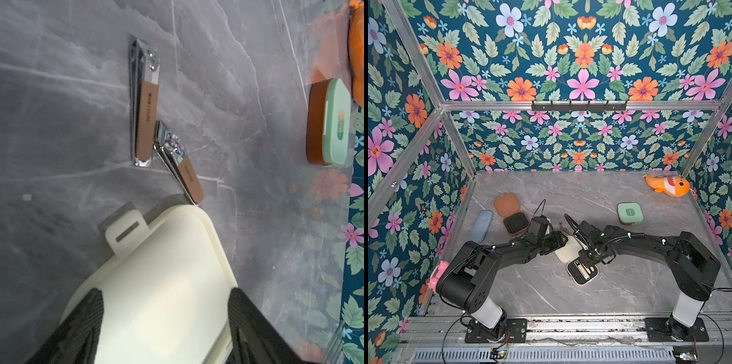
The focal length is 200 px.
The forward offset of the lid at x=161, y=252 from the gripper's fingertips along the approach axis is 0.03 meters.
